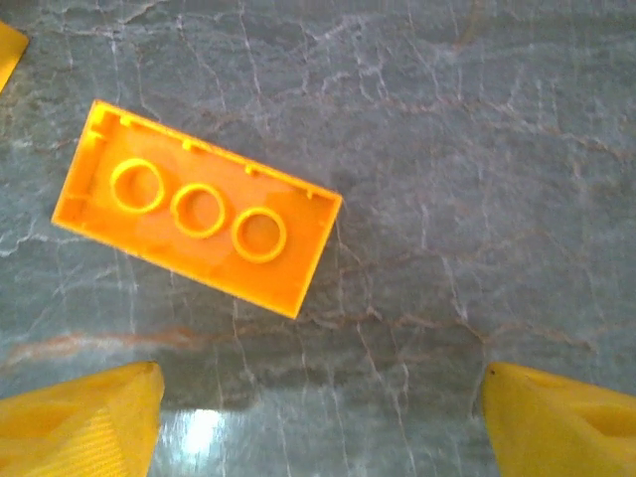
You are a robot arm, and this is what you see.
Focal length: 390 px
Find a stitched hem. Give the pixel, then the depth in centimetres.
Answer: I can't see the stitched hem here.
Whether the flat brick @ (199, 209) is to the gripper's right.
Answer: no
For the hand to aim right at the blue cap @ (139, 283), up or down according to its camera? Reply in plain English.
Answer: I can't spot any blue cap.
